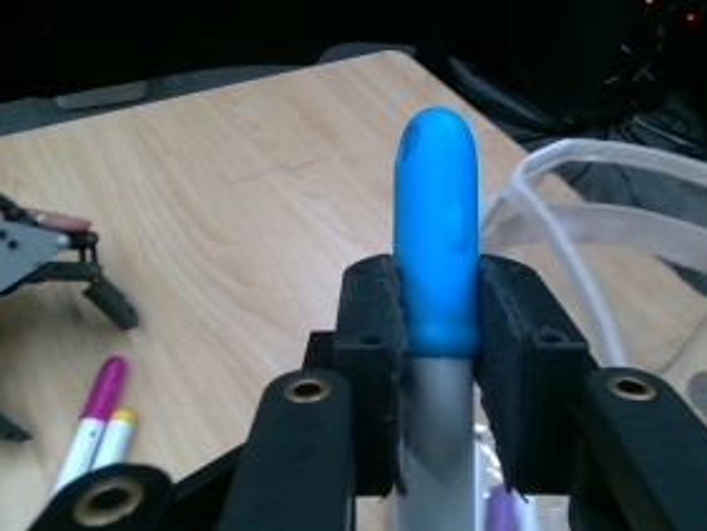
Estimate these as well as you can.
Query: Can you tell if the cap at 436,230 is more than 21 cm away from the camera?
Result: no
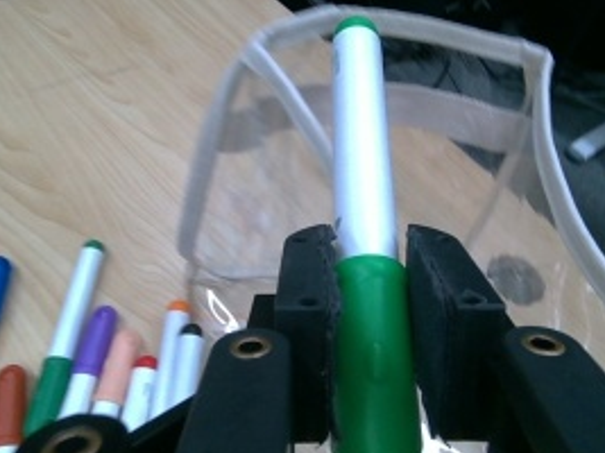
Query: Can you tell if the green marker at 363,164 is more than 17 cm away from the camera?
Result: no
